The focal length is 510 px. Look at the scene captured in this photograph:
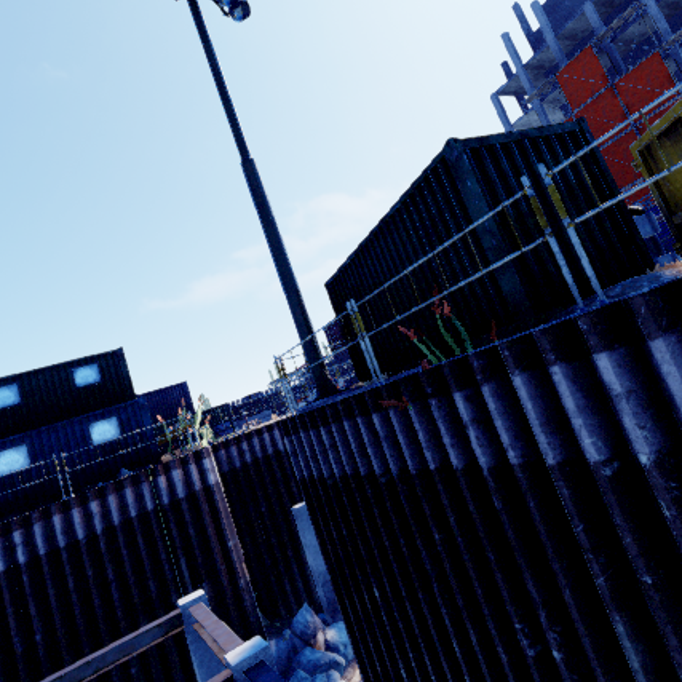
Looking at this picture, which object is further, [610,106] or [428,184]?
[610,106]

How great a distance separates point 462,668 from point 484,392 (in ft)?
14.2

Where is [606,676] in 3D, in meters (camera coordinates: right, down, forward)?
(2.58, 3.20, 5.21)

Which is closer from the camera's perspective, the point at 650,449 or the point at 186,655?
the point at 650,449

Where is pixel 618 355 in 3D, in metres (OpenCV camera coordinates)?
(2.29, 0.10, 4.14)

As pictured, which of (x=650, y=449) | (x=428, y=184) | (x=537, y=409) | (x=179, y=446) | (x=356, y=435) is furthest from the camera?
(x=179, y=446)

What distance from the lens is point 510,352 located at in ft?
16.6

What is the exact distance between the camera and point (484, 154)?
21.1 feet

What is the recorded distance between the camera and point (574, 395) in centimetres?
458

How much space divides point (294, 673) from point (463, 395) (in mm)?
12823

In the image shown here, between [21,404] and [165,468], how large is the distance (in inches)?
291

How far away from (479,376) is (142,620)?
50.7ft

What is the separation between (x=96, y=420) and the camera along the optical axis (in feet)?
63.8

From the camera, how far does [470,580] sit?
6957 mm

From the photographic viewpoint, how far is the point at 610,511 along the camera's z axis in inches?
180

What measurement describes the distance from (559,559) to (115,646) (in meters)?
10.9

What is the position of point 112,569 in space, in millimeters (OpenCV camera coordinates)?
(-6836, 6762, 16559)

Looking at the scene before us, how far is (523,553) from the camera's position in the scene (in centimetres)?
575

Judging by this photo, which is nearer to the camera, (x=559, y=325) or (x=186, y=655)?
(x=559, y=325)

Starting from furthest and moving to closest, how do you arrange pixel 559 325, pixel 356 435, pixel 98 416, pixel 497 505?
pixel 98 416
pixel 356 435
pixel 497 505
pixel 559 325

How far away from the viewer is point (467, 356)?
19.2 ft

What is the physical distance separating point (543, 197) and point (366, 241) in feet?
11.5

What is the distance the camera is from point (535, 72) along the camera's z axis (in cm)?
4837
